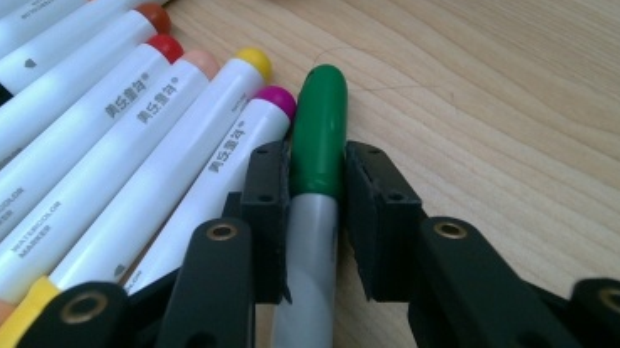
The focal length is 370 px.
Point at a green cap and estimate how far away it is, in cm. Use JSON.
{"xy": [321, 113], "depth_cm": 9.7}
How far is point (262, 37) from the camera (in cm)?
14.6
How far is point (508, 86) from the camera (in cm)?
13.5
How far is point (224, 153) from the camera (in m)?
0.109
